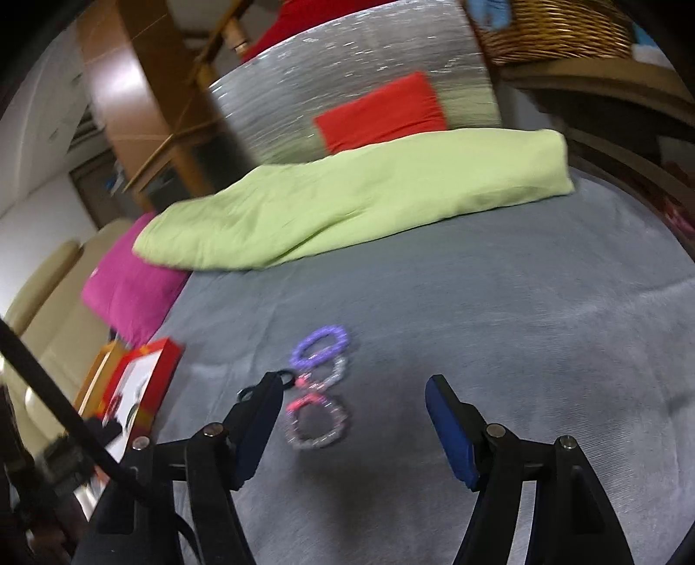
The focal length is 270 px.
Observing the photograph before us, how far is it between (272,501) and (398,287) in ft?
0.786

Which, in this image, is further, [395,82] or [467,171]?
[395,82]

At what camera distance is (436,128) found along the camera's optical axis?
24.82 inches

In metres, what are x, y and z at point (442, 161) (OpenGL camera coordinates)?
(0.136, 0.218, -0.341)

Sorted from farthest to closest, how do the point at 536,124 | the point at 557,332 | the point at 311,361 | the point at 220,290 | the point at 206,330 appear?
the point at 536,124, the point at 220,290, the point at 206,330, the point at 311,361, the point at 557,332

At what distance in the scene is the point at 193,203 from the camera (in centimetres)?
55.0

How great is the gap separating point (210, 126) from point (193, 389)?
1042 millimetres

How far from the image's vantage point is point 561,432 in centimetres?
12.1

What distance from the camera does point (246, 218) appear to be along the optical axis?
45.5 centimetres

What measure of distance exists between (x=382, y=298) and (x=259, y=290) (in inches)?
8.72

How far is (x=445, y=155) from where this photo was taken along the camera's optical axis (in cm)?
34.2

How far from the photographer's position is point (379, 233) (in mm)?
377

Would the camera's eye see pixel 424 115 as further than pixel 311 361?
Yes

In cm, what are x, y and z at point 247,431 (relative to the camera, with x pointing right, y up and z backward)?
(-3.4, -4.1, -7.7)

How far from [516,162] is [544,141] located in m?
0.066

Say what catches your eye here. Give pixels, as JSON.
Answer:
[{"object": "purple bracelet", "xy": [320, 346]}, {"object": "black cable", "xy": [57, 391]}, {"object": "pink bead bracelet", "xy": [317, 422]}]

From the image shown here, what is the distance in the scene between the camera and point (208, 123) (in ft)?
2.551

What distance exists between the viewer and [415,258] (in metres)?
0.312
